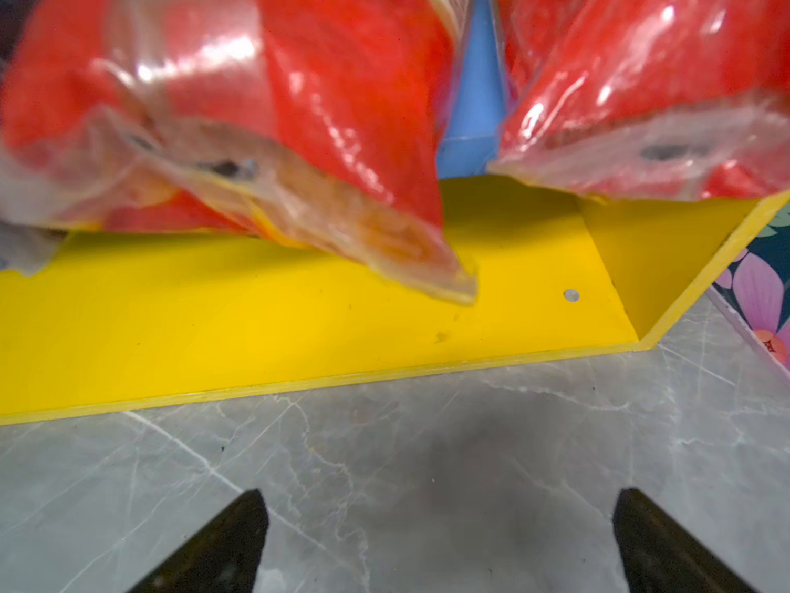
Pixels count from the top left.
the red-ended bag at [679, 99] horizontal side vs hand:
Right
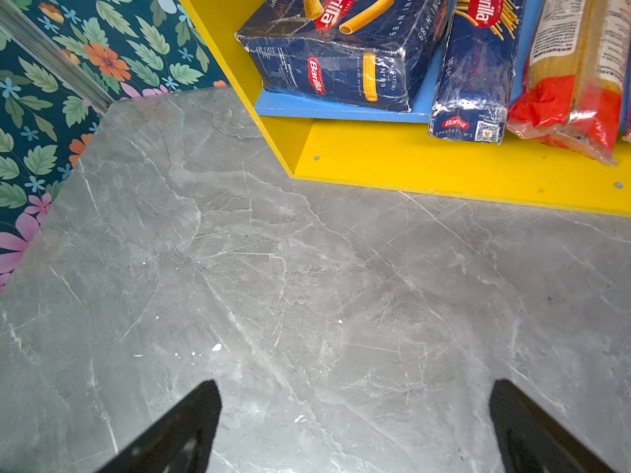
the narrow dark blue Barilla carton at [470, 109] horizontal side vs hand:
Right
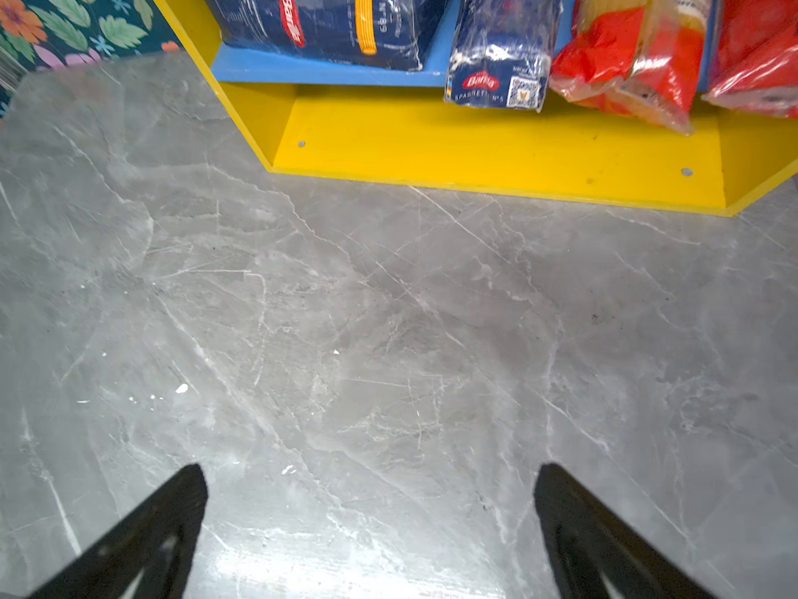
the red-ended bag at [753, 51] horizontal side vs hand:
Right
